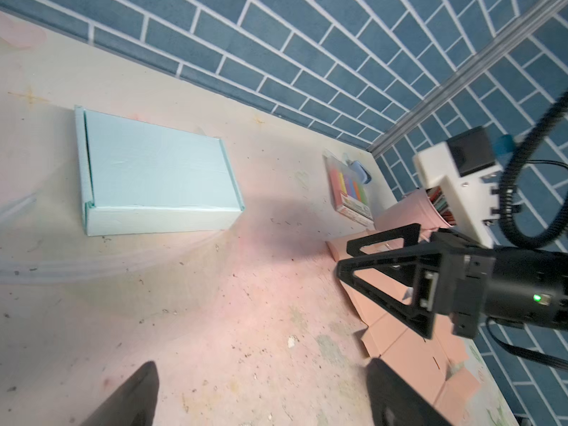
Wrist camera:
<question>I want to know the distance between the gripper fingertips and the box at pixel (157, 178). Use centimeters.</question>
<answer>20.1</answer>
